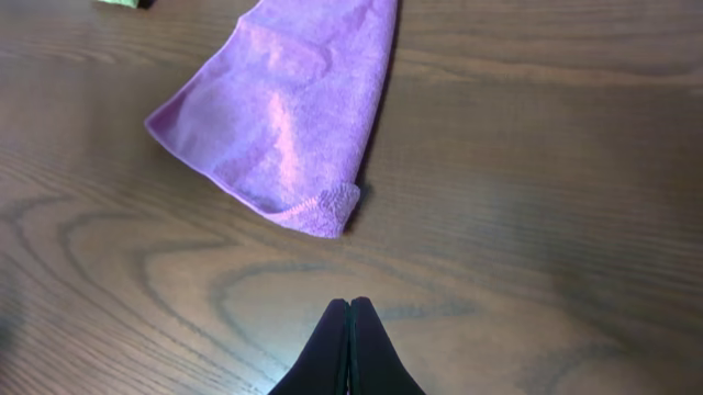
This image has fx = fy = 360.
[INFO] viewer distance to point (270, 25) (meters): 0.384
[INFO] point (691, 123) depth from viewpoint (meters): 0.238
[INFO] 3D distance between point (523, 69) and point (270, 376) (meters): 0.307
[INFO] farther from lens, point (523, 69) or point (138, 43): point (138, 43)
